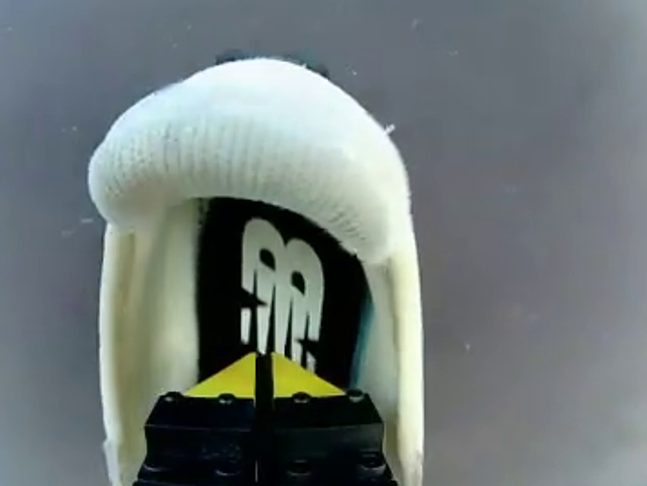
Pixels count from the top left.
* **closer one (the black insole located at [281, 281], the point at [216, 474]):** point at [216, 474]
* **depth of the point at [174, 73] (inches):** 5.7
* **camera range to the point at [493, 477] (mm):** 207
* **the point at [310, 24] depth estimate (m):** 0.150
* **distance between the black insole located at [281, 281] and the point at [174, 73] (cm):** 10.2
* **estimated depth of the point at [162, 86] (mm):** 144
